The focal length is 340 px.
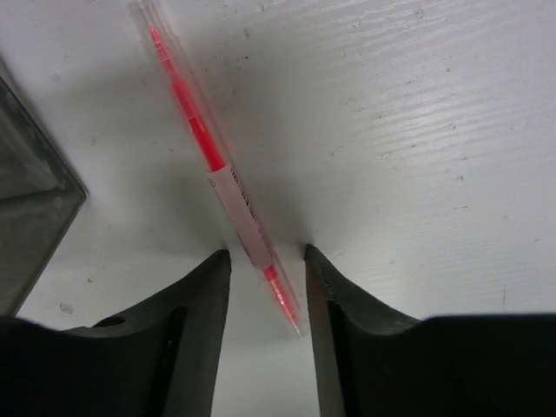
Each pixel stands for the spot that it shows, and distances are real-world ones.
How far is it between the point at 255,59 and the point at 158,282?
108mm

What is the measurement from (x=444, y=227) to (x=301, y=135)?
7.1cm

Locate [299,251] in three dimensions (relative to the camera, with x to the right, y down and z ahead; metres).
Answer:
(0.008, 0.017, 0.147)

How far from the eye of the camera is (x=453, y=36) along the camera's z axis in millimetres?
100

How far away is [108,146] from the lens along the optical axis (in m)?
0.120

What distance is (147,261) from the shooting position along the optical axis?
0.151 m

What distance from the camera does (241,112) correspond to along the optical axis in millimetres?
113

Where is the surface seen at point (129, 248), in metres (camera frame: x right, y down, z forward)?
(-0.065, 0.016, 0.147)

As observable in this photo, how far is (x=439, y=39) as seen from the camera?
10.0 centimetres

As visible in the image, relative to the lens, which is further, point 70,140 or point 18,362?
point 70,140

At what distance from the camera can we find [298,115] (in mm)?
114

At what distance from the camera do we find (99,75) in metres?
0.106

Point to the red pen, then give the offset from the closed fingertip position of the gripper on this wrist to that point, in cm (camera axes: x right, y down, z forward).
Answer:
(204, 143), offset (-2.0, -4.2, -3.2)

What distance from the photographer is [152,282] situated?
0.159m

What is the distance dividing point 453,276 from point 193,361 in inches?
4.88

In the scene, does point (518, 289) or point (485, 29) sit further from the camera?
point (518, 289)

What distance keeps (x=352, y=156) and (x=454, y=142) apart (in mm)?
36

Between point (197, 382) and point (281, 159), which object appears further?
point (281, 159)
